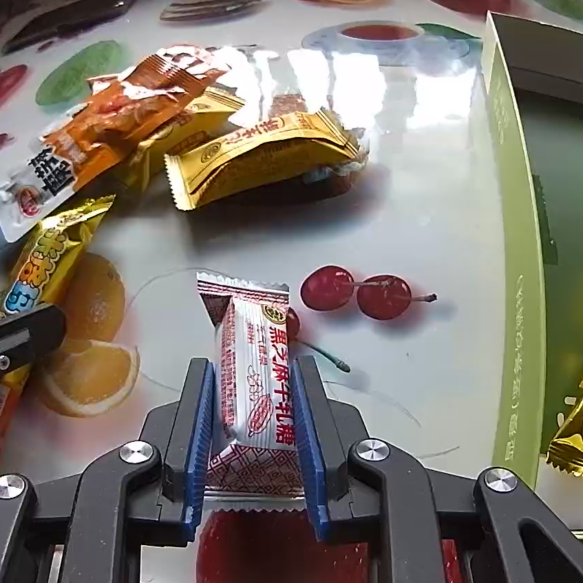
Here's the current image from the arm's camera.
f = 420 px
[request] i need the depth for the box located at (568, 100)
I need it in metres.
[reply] 0.177 metres
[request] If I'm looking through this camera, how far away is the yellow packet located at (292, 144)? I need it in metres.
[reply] 0.169 metres
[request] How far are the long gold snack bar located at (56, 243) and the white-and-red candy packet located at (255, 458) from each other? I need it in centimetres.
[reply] 11.6 centimetres
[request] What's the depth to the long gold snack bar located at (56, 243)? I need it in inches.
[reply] 6.3 inches
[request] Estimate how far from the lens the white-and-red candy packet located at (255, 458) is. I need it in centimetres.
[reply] 9.6 centimetres
